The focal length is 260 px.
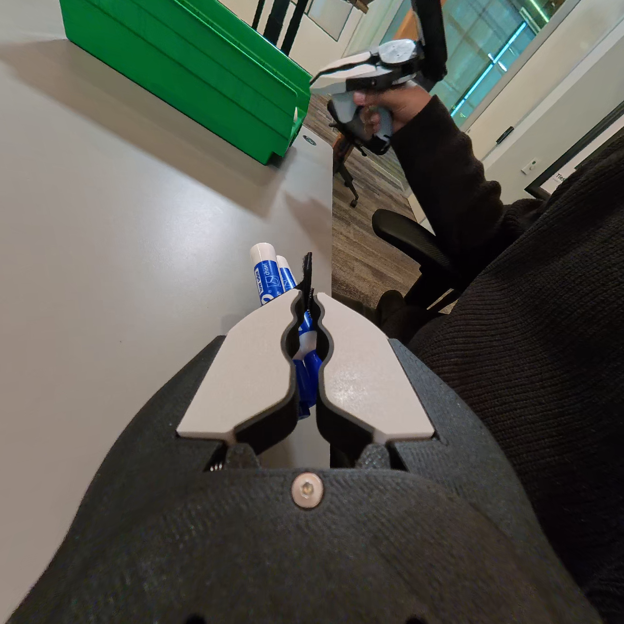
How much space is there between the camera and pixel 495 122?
2.803m

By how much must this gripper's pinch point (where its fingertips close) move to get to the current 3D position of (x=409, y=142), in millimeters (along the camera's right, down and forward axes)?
(148, -245, 247)

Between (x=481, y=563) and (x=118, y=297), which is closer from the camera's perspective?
(x=481, y=563)

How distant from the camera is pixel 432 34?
0.324 meters

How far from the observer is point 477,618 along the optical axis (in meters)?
0.037

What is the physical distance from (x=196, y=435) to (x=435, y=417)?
60mm

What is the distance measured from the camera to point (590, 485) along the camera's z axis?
0.550 ft

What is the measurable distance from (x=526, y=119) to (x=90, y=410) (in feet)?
11.442

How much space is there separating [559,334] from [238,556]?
0.898ft

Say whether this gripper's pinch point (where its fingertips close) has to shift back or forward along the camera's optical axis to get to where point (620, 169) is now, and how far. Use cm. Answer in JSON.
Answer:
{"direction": "forward", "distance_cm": 7.3}

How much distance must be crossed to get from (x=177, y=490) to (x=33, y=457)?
0.115 m

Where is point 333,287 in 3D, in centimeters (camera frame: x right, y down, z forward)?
(13.0, -14.4, 155.5)

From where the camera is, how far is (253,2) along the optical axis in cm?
364.8

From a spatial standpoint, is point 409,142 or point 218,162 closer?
point 218,162

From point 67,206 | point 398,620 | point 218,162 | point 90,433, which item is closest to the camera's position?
point 398,620

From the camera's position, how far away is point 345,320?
0.104 metres

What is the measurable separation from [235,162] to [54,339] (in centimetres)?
30.9

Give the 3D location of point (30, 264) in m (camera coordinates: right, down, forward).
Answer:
(-0.166, -0.028, 0.154)

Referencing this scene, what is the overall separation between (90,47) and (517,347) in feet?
1.903

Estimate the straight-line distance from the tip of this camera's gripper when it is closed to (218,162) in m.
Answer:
0.285

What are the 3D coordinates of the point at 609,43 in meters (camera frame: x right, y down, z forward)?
(2.210, -1.996, 1.945)

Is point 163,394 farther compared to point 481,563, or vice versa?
point 163,394

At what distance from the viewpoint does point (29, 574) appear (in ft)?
0.311

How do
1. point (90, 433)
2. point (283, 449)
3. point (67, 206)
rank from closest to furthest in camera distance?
point (90, 433) < point (283, 449) < point (67, 206)

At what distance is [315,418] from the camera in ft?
0.626

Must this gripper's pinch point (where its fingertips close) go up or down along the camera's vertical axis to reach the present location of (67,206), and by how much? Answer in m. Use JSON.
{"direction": "up", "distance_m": 0.067}

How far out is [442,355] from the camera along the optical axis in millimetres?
259
